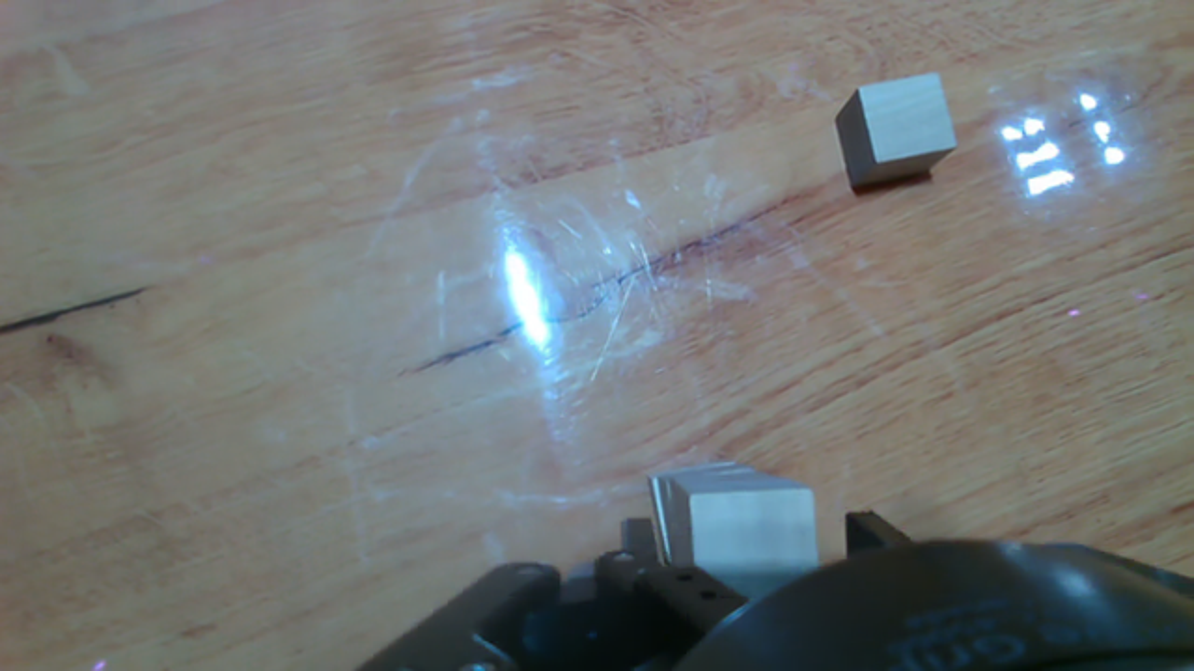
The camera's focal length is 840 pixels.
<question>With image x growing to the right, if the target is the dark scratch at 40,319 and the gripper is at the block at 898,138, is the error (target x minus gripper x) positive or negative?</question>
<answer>negative</answer>
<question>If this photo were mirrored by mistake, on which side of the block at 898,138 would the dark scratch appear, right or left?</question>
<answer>right</answer>
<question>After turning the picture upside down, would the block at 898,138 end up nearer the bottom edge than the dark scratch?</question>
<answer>yes</answer>
